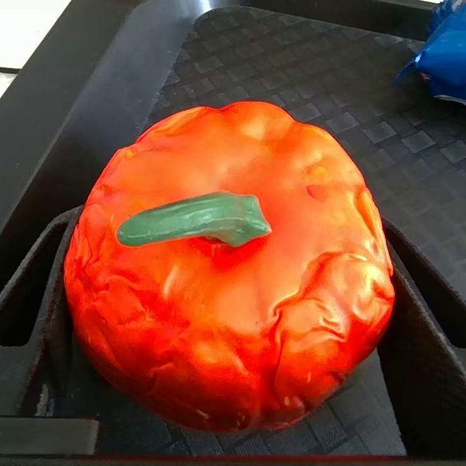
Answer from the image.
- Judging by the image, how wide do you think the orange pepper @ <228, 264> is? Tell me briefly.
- Close to 6.7 cm.
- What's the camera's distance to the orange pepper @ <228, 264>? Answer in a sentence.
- Its depth is about 8.1 cm.
